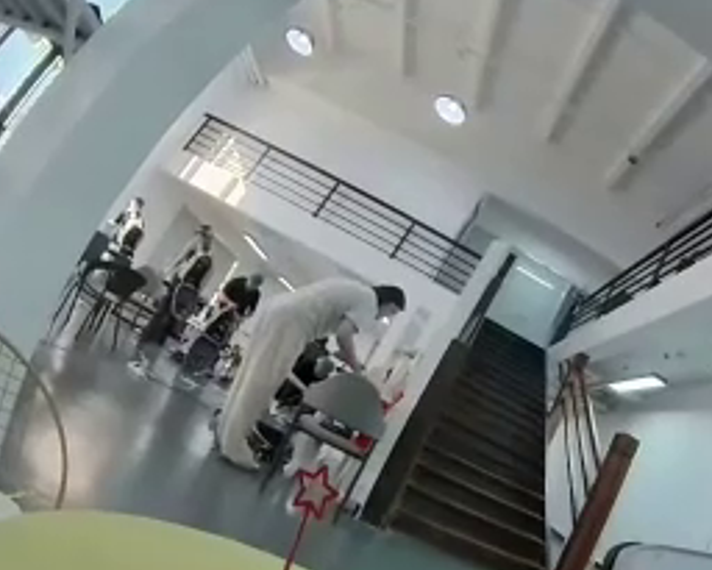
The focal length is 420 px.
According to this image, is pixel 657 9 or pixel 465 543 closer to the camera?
pixel 657 9

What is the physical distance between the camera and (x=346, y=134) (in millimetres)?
7808

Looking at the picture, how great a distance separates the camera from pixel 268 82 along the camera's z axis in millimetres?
8135

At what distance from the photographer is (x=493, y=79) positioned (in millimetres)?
6734

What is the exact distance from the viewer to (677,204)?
19.367 ft

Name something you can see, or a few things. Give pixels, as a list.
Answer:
- star stick (293,551)

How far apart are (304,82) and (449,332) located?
6970 mm

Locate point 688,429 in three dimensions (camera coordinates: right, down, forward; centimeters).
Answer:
(317.8, 135.4, 306.5)

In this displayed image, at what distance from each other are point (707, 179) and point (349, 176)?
5.797m

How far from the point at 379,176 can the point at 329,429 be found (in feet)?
18.861

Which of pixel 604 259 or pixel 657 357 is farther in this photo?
pixel 604 259

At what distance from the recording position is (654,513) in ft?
9.394

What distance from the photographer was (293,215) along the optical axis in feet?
23.964

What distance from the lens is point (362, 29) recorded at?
24.300 feet

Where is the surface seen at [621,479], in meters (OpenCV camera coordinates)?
(1.658, 1.265, 2.163)

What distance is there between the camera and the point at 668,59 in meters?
4.352

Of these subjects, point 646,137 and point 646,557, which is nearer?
point 646,557

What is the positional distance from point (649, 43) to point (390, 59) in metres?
4.404
